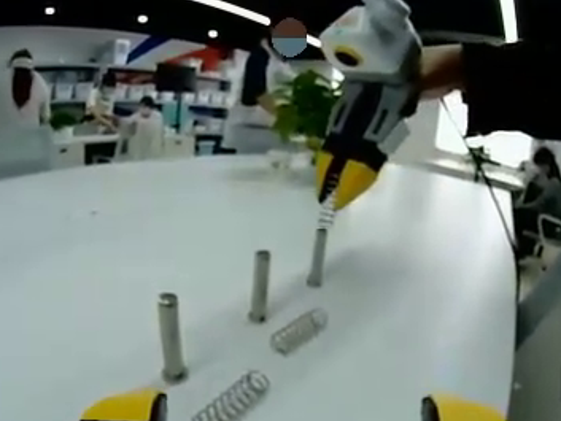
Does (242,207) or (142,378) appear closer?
(142,378)

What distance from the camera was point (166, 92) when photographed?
359.9cm

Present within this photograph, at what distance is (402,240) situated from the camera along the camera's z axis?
509 mm

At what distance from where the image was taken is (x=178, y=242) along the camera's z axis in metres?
0.419

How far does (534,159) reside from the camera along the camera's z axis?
2.939 meters

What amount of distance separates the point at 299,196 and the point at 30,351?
2.124 ft

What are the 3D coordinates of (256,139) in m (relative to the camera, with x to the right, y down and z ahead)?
(-0.130, -0.384, 1.777)

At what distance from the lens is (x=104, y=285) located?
29.0 cm

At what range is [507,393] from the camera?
6.90 inches

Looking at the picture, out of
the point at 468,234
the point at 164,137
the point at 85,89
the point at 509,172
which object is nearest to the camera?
the point at 468,234

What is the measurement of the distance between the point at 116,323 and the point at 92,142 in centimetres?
289.9

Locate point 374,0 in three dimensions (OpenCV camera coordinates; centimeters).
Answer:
(7.3, -17.4, 23.0)

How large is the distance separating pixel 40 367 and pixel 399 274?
37.2 cm

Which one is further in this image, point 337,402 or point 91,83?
point 91,83

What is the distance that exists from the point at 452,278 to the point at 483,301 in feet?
0.198

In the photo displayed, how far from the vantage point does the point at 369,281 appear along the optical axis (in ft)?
1.150

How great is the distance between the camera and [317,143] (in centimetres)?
89.9

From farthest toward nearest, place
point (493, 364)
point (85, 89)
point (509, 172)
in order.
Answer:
point (85, 89) → point (509, 172) → point (493, 364)

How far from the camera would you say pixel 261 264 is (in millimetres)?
248

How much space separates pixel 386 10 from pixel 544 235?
12.035 feet

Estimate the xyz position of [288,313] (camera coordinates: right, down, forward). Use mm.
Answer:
(6, 88, 278)

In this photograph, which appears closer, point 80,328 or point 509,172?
point 80,328

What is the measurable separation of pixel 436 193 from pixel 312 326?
0.962 meters
